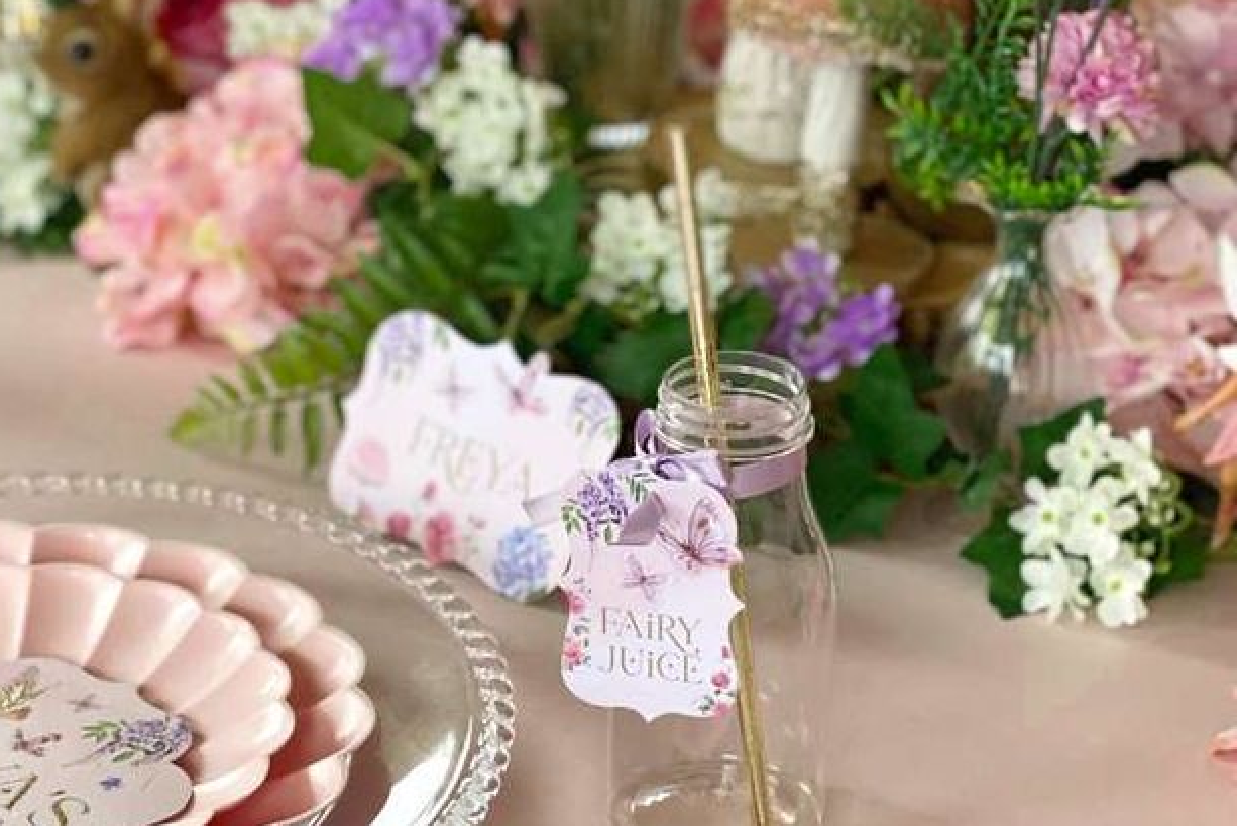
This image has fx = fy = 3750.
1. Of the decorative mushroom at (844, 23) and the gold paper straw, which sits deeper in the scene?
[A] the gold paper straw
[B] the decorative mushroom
B
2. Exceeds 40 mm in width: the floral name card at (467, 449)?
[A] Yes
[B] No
A
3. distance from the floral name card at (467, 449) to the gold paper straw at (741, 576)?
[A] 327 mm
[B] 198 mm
B
